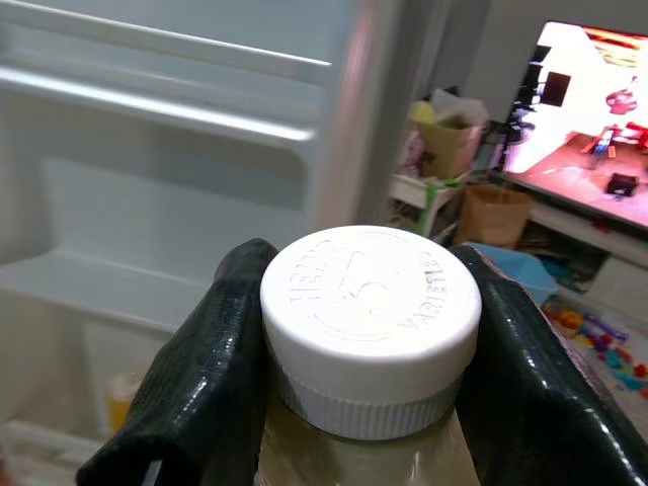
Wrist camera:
Prompt: Along the viewing direction, how far away is the spot at pixel (460, 367)?
[1] 1.6 in
[2] 2.5 in
[3] 6.1 in
[4] 3.9 in
Response: [2] 2.5 in

Prompt: In three-dimensional space, how far apart are the spot at pixel (380, 271) and the white cap at (370, 315)? Report lengths in inches.
Response: 0.5 in.

Prompt: In three-dimensional space, how far apart are the spot at pixel (506, 325) and the spot at pixel (460, 367)? Report lengths in inches.
Response: 0.4 in.

Prompt: the camera and the white cap at (370, 315) less than 5 in apart?
[1] Yes
[2] No
Response: [1] Yes

